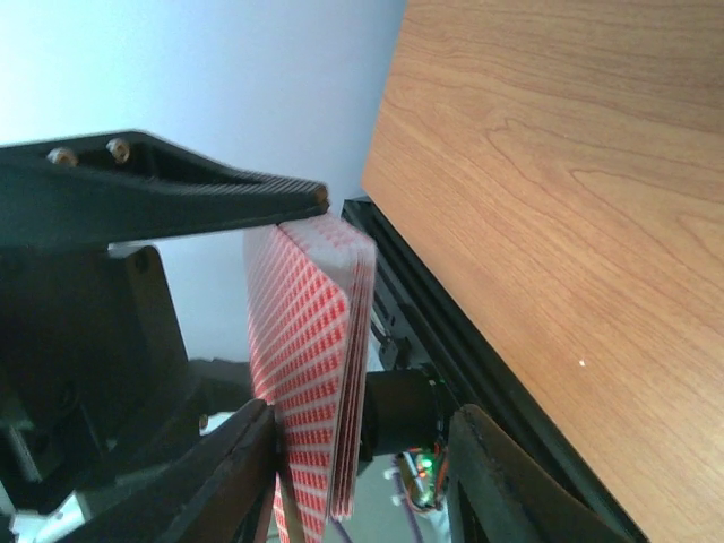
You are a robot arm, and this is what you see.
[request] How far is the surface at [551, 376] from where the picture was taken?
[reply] 24.8 cm
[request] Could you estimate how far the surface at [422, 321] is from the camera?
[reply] 38.2 cm
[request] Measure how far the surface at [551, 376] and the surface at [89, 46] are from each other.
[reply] 47.5 cm
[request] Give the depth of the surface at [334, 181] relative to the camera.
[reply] 55.2 cm
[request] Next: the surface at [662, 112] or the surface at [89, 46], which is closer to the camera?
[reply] The surface at [662, 112]
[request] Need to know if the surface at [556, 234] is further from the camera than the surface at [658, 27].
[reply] Yes
